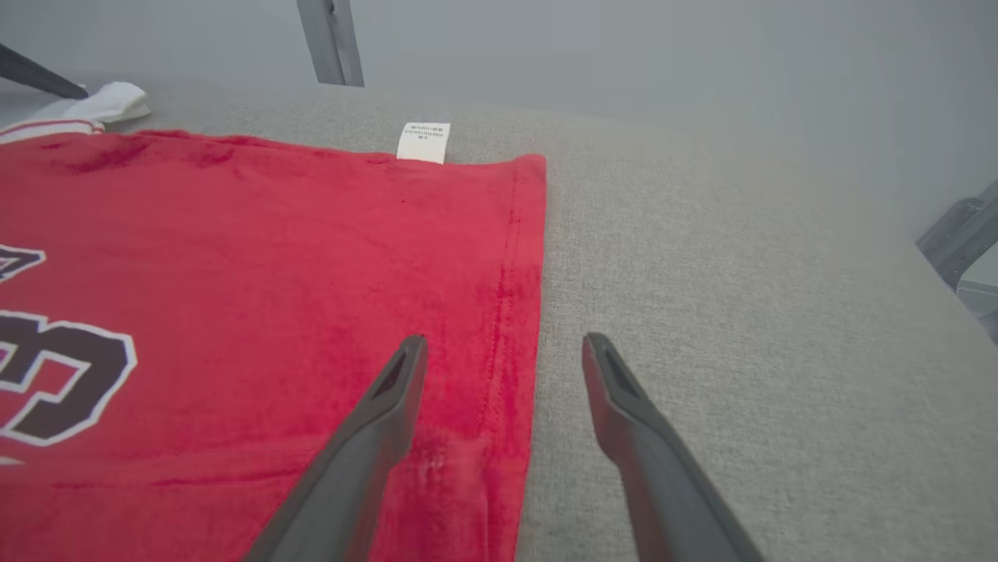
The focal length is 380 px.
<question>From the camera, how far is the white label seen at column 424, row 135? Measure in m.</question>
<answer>I'd estimate 0.21 m.</answer>
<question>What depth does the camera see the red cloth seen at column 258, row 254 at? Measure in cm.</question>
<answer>Somewhere near 16 cm.</answer>
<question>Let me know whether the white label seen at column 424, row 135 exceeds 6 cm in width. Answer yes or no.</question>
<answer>No</answer>
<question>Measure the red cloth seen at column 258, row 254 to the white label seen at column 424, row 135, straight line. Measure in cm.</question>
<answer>Roughly 11 cm.</answer>
